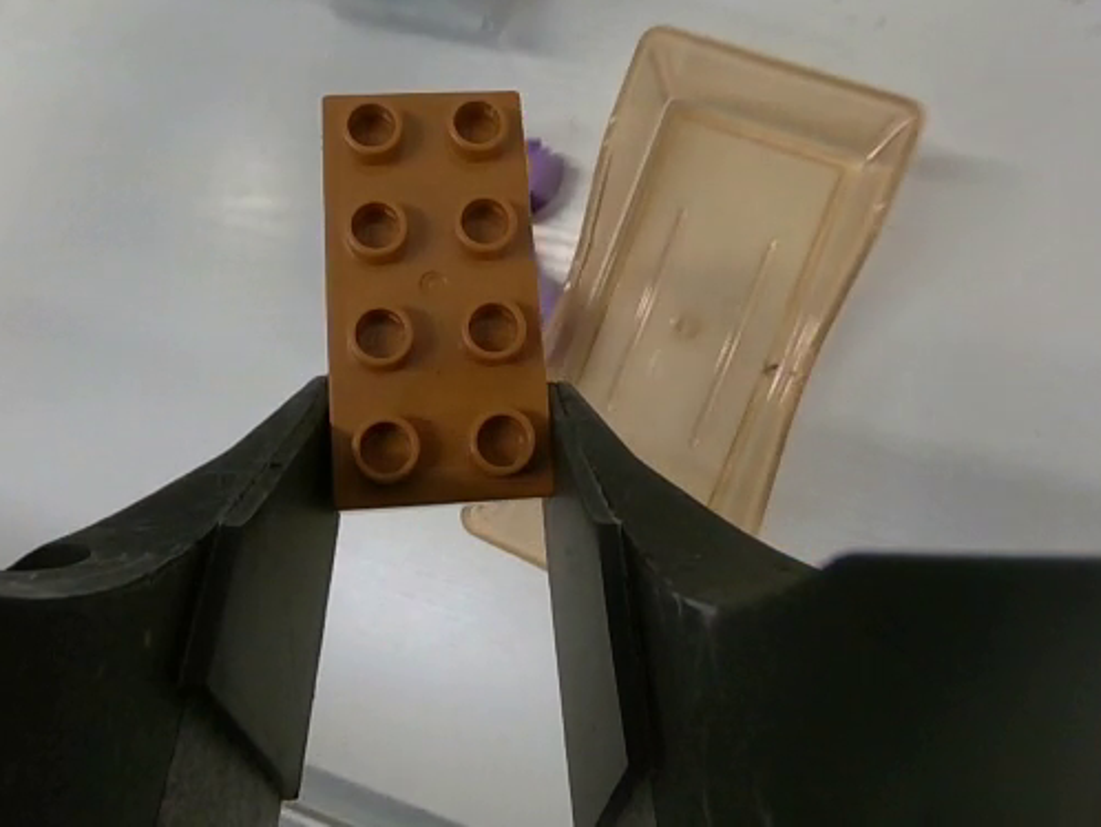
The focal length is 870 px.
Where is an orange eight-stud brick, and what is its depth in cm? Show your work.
Location: (432, 299)
Edge pixels: (426, 94), (443, 503)
Span in pixels = sqrt((443 - 426)^2 + (503 - 94)^2) = 409 px
Real span: about 6.3 cm
Distance from the camera = focal length * real span / span in pixels = 870 * 6.3 / 409 = 13.4 cm
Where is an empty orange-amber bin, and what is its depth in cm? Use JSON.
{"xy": [735, 286], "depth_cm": 30.0}
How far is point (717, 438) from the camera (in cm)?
30.1
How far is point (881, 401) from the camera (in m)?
0.288
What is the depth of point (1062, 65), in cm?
27.5
